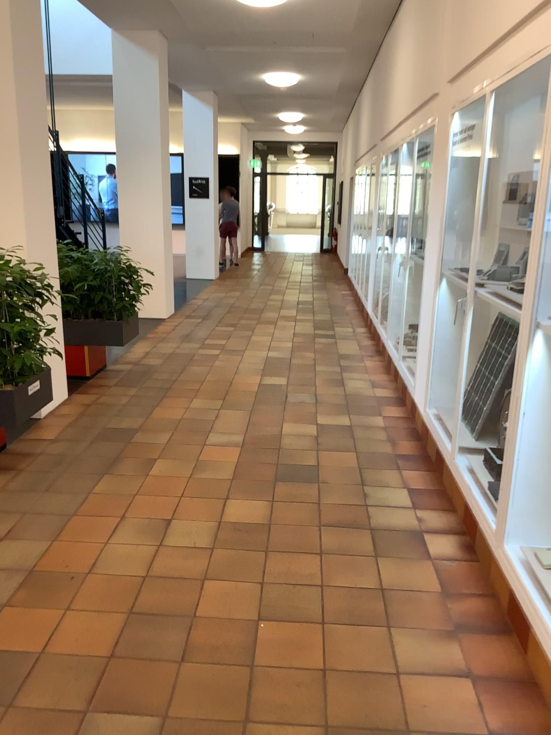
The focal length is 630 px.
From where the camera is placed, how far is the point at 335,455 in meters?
4.01

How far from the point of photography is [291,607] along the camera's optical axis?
8.24ft

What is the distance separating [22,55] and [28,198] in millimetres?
932

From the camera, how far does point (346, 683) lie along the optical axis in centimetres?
213

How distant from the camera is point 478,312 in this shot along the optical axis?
130 inches

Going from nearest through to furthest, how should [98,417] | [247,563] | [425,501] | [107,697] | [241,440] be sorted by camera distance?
[107,697], [247,563], [425,501], [241,440], [98,417]

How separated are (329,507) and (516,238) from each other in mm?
1853

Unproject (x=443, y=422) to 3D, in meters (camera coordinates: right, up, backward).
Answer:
(1.03, -0.34, -3.85)

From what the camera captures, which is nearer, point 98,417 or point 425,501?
point 425,501

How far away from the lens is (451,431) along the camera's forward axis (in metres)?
3.64

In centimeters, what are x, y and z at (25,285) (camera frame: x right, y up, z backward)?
(-138, 45, -345)

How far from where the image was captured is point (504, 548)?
2643 millimetres

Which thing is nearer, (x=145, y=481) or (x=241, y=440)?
(x=145, y=481)

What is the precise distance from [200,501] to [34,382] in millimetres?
1245

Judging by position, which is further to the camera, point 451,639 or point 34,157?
point 34,157

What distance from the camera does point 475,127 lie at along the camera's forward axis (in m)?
3.94

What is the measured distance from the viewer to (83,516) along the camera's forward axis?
10.4ft

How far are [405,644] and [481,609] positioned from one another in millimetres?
417

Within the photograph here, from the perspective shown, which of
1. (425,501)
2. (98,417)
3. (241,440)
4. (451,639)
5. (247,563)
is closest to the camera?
(451,639)

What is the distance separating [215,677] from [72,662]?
51 centimetres

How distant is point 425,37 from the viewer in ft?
14.3

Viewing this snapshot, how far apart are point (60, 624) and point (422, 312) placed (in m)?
3.23

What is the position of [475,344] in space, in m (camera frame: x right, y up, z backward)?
(1.05, 0.12, -3.29)
